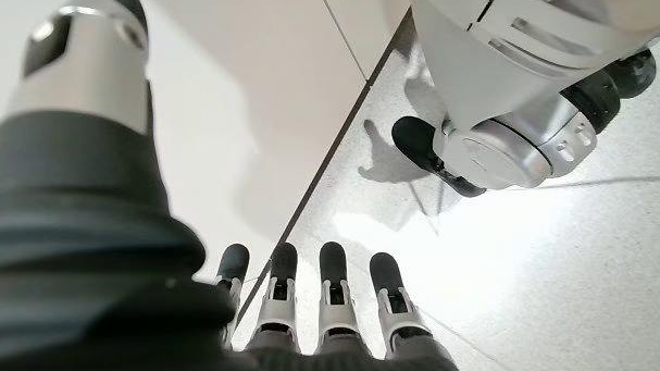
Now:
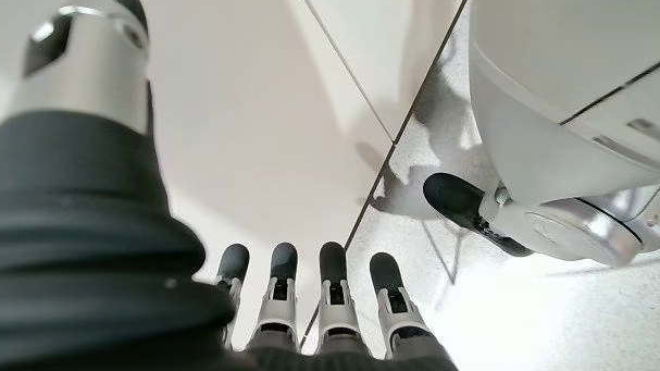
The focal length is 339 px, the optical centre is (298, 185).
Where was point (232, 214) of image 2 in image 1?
[196, 129]
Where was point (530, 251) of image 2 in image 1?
[480, 190]
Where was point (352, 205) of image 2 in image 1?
[322, 141]
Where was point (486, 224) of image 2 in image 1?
[442, 164]
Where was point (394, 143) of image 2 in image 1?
[368, 82]
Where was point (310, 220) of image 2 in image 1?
[277, 149]
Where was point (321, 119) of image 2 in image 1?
[290, 43]
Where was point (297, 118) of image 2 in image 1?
[265, 38]
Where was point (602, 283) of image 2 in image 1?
[537, 223]
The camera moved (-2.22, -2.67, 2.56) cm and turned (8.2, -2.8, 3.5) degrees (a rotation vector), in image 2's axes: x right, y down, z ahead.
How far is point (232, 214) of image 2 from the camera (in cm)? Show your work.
Same point in image 1: (196, 129)
Lens distortion: small
Corrected for the turn = (196, 129) rotated by (-8.2, 2.8, -3.5) degrees = (213, 184)
Parallax in y = 184 - 214 = -30 px
Pixels from centre = 184 - 185 = -1 px
Depth = (focal length × move down - pixels from centre × move ahead) / parallax = (339 × (-2.67) - (-1) × 2.56) / (-30) = (-905.13 - (-2.56)) / (-30) = -902.57 / (-30) = 30.1 cm
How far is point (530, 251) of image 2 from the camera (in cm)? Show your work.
Same point in image 1: (480, 190)
Lens distortion: too large to triangulate
Depth ≈ 53.9 cm
